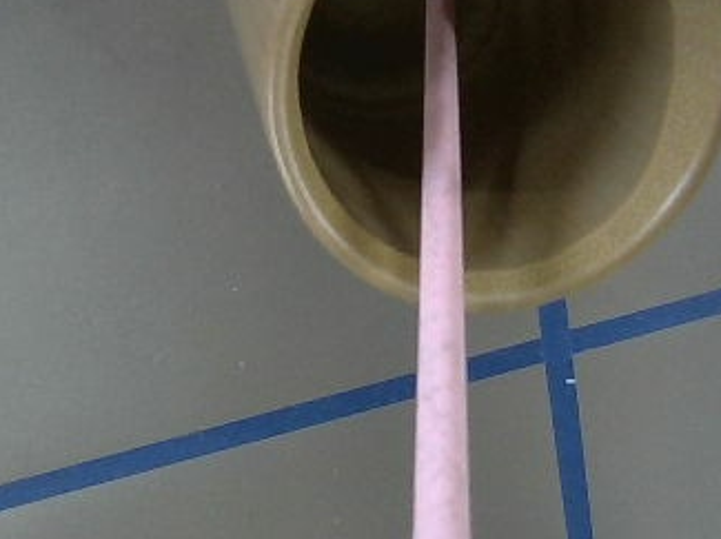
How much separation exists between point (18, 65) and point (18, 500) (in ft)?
0.487

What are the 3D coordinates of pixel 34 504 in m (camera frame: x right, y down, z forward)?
(-0.110, 0.079, 0.345)

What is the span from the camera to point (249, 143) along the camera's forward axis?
30.2cm

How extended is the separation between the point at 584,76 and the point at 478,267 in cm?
5.6

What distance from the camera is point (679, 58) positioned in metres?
0.186

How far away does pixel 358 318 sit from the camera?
1.097ft

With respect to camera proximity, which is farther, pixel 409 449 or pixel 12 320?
pixel 409 449

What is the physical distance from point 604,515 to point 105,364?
0.197 metres

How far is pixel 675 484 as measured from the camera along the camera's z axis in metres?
0.390

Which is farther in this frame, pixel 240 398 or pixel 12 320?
pixel 240 398

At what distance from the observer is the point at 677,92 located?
188mm

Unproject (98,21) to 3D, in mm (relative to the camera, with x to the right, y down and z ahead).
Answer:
(-71, -67, 280)

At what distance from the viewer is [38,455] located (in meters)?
0.337

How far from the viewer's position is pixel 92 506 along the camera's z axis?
349mm

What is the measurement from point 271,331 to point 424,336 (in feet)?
0.534

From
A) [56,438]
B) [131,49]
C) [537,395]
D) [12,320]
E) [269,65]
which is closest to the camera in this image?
[269,65]

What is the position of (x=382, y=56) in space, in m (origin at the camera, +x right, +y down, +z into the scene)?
(0.006, -0.060, 0.290)

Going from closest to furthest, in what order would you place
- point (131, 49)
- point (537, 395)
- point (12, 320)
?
point (131, 49)
point (12, 320)
point (537, 395)

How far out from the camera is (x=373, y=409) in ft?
1.152

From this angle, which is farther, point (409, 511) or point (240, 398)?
point (409, 511)

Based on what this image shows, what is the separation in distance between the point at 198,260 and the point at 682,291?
165 mm

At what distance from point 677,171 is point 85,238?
0.184 metres

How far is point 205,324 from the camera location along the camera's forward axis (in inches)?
12.83
